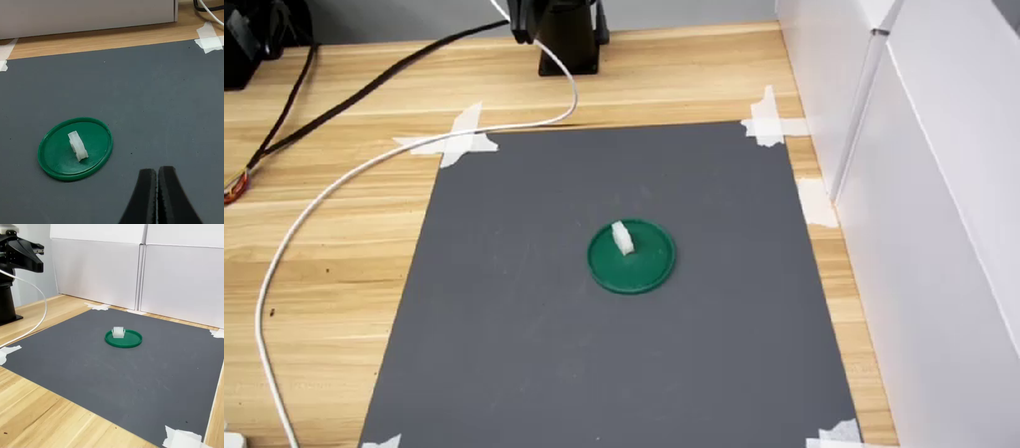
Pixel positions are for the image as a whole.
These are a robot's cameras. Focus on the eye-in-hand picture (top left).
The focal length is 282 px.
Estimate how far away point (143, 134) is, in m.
0.338
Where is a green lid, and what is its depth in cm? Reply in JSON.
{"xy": [55, 155], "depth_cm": 32.7}
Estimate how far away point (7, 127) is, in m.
0.372
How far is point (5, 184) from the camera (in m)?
0.311
